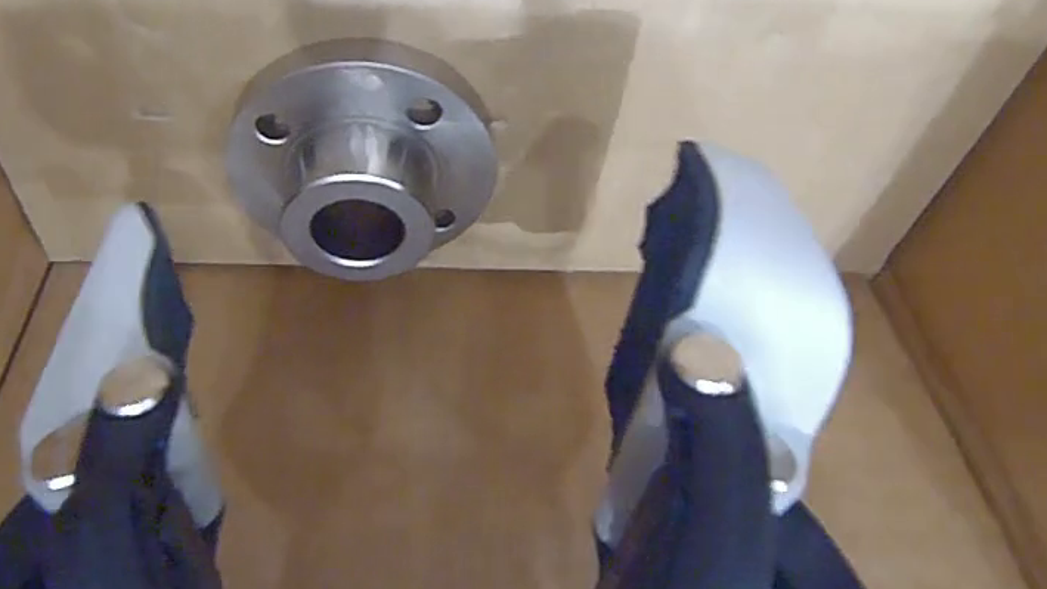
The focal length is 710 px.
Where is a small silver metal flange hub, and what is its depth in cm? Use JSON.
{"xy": [362, 152], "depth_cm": 12.6}
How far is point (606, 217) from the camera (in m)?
0.166
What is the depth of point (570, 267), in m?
0.179
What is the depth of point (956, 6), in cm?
12.4
